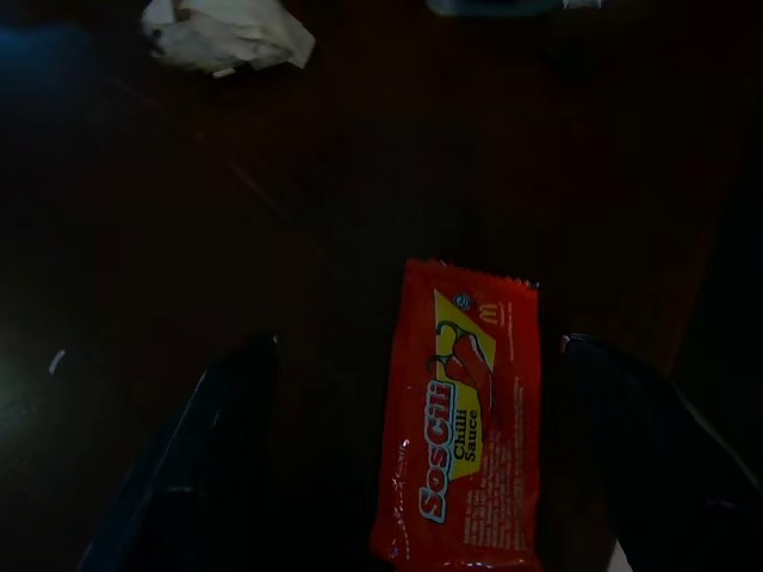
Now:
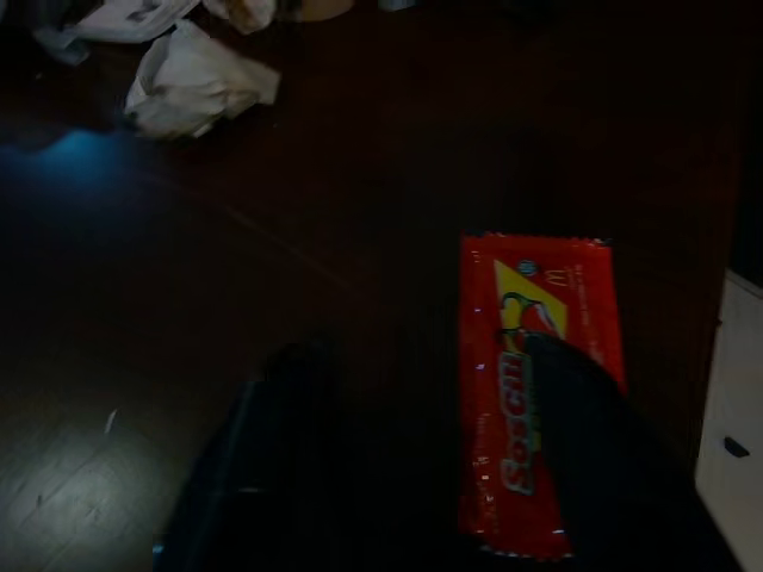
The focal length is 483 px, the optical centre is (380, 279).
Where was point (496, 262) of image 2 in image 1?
moved
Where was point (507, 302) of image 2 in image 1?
moved
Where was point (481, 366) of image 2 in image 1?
moved
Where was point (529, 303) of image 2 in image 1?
moved
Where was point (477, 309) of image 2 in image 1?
moved
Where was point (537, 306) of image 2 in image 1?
moved
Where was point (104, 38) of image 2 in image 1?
out of view
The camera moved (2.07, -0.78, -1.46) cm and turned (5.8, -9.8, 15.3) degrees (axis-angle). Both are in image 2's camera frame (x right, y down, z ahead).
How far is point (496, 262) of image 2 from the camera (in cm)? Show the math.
In image 1: it moved, so can't triangulate
Depth ~ 11.7 cm
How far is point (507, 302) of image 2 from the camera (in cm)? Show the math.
In image 1: it moved, so can't triangulate
Depth ~ 11.4 cm
